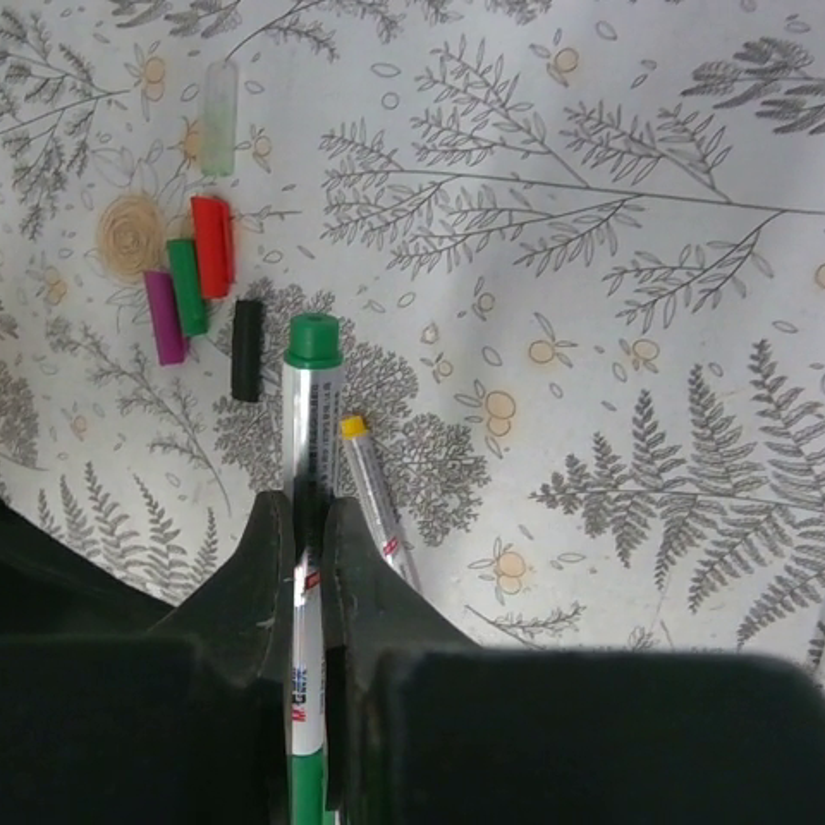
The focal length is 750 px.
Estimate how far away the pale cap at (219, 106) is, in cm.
29.9
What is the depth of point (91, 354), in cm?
35.1
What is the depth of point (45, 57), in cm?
33.8
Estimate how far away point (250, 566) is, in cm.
10.2
